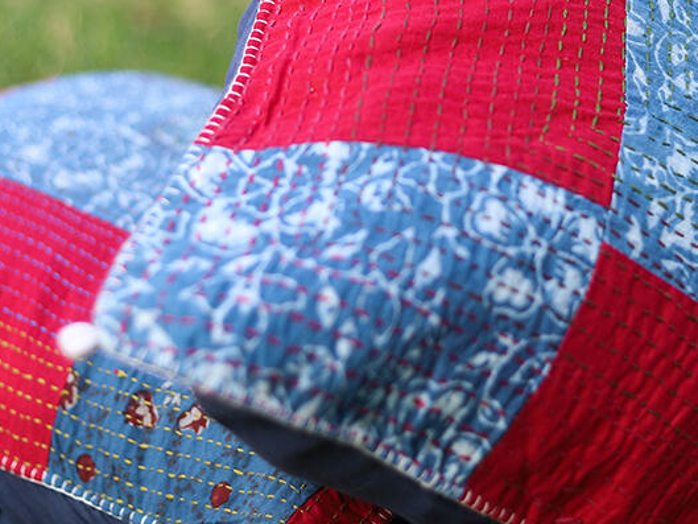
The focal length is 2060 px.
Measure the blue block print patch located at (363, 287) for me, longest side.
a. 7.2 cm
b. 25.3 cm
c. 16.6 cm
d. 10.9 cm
c
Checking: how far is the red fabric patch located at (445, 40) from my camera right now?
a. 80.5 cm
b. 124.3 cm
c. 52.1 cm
a
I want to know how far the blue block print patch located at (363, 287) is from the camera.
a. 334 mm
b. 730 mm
b
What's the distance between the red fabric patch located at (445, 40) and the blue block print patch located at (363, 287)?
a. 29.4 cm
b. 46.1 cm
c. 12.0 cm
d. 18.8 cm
c
